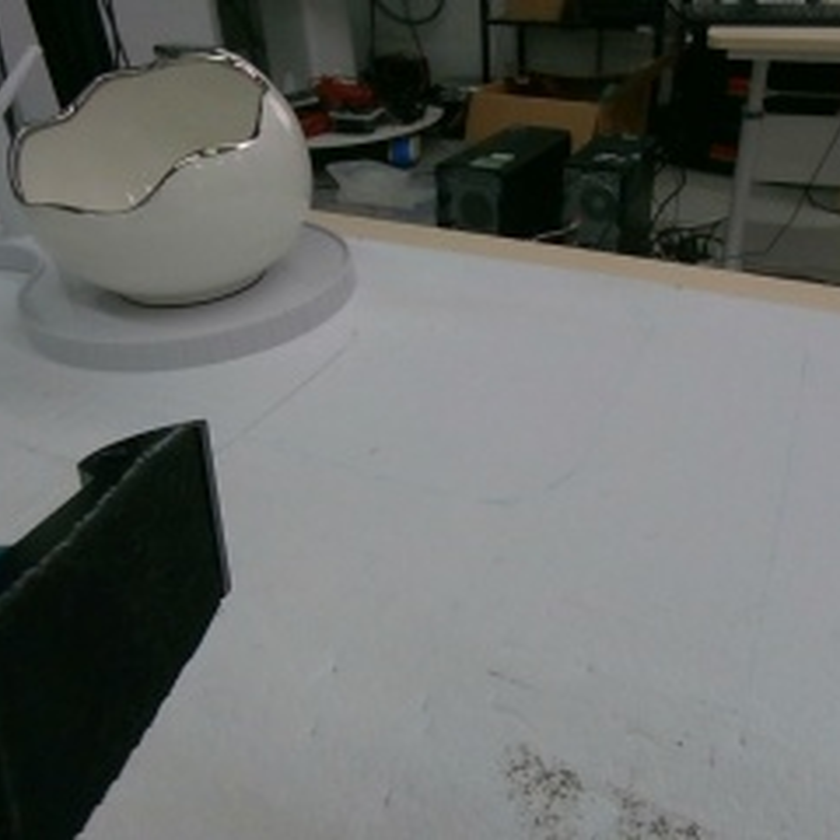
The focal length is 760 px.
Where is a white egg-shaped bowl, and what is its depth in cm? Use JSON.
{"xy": [187, 117], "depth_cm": 39.2}
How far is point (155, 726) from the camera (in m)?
0.192
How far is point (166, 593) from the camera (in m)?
0.078
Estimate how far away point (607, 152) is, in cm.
179.4
